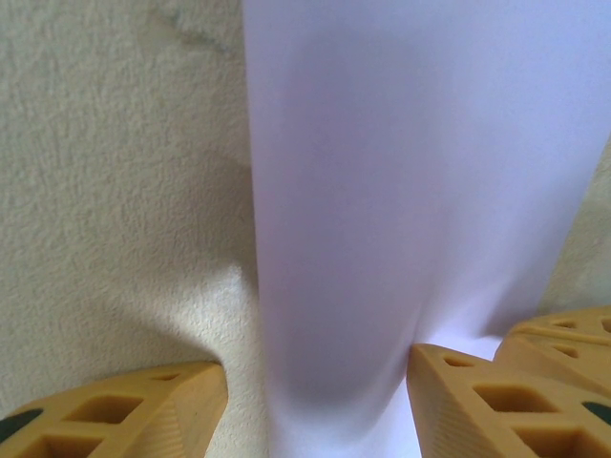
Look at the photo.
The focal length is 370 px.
Say whether the spot at (402, 165) is located less than 1 inch from the camera that shot this.
Answer: No.
Say whether the spot at (305, 224) is located less than 5 inches from the camera that shot this.
Answer: Yes.
Say whether the spot at (303, 393) is located less than 1 inch from the camera that shot this.
Answer: No.
Say whether the paper at pixel (401, 172) is located less than 4 inches from the camera that shot this.
Answer: Yes.
Say whether the spot at (84, 408) is located less than 2 inches from the camera that shot this.
Answer: No.
Say whether the spot at (366, 359) is located less than 5.2 inches from the camera that shot this.
Answer: Yes.
Give me the depth of the spot at (606, 259). (Unit: inches) Reply in plain English.
Answer: Maybe 3.9 inches.
